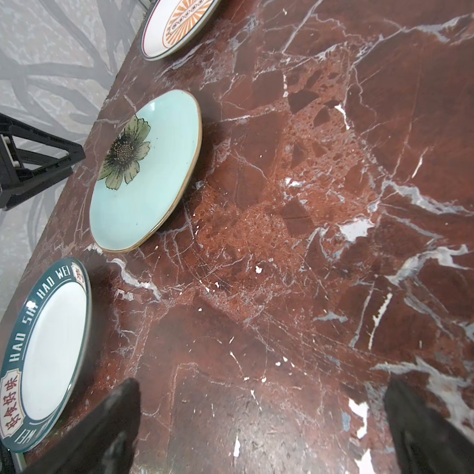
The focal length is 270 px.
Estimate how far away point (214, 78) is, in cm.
32.9
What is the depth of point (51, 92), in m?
0.521
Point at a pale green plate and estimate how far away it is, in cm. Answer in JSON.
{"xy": [131, 209], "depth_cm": 32.6}
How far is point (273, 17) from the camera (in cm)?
30.0
